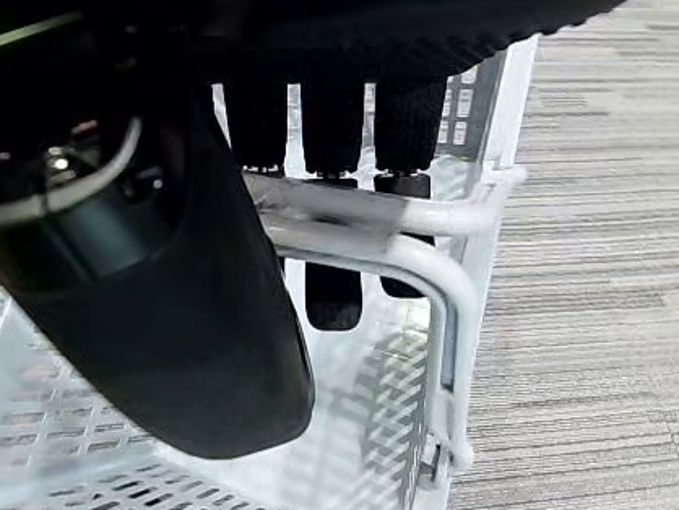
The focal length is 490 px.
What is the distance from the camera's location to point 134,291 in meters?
0.06

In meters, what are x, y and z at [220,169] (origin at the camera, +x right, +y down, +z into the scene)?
(-0.017, -0.012, 0.066)

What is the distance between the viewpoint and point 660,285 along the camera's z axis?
2.510ft

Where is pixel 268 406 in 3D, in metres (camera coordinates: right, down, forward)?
(-0.014, 0.029, 0.094)

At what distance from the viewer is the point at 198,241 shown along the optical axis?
64mm

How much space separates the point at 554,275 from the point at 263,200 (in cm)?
73.4

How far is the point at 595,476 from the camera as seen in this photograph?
63.5 centimetres

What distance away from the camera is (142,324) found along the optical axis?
65 millimetres

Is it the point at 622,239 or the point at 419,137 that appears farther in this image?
the point at 622,239

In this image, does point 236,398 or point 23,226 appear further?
point 236,398

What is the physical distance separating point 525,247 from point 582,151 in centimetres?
23.2

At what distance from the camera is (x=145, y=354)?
0.07 meters

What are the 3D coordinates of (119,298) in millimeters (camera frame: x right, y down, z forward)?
(-28, 6, 61)

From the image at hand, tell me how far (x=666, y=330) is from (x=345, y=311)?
756mm

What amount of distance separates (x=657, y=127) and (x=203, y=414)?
41.02 inches

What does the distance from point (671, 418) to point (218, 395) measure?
2.504 feet

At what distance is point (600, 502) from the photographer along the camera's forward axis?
24.53 inches

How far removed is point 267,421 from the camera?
0.10m

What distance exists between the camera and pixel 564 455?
2.107ft

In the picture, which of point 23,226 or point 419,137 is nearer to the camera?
point 23,226

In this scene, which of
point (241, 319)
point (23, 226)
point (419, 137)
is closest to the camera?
point (23, 226)

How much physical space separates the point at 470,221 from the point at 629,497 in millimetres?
674

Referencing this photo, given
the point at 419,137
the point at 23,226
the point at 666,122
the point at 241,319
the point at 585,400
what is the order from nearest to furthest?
the point at 23,226
the point at 241,319
the point at 419,137
the point at 585,400
the point at 666,122
